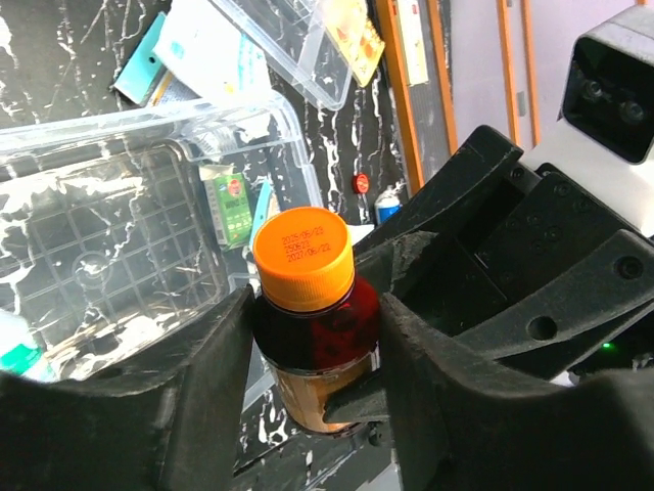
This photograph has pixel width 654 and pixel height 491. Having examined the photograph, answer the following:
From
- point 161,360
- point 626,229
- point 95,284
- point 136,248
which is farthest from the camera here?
point 136,248

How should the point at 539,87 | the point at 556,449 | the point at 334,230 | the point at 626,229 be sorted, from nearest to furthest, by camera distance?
1. the point at 556,449
2. the point at 334,230
3. the point at 626,229
4. the point at 539,87

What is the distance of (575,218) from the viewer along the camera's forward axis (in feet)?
0.507

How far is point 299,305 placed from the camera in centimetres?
11.3

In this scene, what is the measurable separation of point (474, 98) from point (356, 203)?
41.1cm

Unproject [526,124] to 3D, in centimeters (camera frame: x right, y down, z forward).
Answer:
(32.0, -19.1, 61.2)

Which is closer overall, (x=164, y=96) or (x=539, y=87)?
(x=164, y=96)

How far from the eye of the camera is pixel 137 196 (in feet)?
0.974

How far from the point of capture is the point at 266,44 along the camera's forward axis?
366 millimetres

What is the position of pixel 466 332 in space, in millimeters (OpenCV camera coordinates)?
(52, 30, 140)

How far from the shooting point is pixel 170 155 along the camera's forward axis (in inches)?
12.48

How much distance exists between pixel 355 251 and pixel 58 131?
12.5cm

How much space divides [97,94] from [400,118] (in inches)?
16.73

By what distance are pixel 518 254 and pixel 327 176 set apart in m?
0.325

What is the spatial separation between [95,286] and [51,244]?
39mm

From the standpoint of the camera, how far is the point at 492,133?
0.171 metres

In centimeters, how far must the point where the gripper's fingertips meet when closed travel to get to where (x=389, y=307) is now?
3.6

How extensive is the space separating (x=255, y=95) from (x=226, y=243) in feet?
0.492

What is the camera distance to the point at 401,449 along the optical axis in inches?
3.95

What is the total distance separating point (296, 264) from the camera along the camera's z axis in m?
0.107

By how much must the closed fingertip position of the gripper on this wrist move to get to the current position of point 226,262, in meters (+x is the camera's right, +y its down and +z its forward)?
(-0.081, -0.007, 0.206)

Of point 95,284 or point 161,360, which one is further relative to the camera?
point 95,284

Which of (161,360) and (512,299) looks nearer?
(161,360)

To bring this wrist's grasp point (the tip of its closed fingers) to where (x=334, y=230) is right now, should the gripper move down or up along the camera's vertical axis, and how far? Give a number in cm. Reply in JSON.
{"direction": "up", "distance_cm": 2.4}

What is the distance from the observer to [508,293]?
170 mm

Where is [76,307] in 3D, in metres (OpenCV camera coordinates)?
(-0.163, 0.039, 0.265)

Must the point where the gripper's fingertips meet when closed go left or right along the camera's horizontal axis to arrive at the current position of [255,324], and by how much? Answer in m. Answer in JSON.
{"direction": "left", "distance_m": 0.019}
